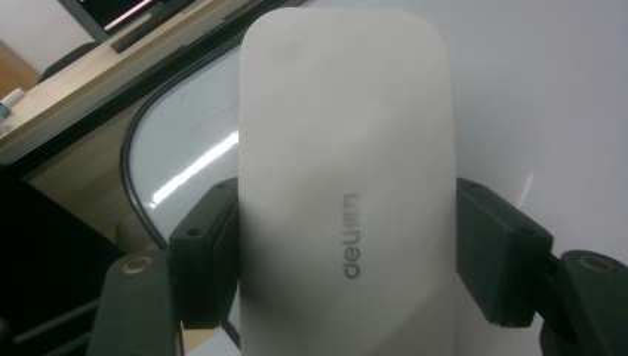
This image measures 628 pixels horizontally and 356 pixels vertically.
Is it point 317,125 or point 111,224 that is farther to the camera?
point 111,224

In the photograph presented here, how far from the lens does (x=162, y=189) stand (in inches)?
4.50

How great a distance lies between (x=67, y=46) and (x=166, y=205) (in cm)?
462.7

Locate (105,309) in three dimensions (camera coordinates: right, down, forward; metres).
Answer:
(-0.036, 0.022, 0.054)

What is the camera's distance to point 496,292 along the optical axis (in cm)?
7.2

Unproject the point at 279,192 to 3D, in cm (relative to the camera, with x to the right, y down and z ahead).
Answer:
(-1.0, 0.4, 9.0)

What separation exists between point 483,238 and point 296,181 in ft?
0.163

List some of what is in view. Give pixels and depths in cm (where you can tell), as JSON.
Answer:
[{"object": "whiteboard", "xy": [550, 97]}, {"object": "white eraser", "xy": [344, 184], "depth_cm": 9.1}]

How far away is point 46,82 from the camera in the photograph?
145.6 centimetres

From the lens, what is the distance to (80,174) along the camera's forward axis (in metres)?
1.213

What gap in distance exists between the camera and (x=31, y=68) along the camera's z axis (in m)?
3.495

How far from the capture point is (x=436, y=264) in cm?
9.0

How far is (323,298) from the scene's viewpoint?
8.8cm

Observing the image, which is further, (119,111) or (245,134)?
(119,111)

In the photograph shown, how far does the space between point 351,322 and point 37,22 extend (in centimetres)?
466.4

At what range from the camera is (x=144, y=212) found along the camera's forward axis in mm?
114

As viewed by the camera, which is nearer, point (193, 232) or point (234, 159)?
point (193, 232)
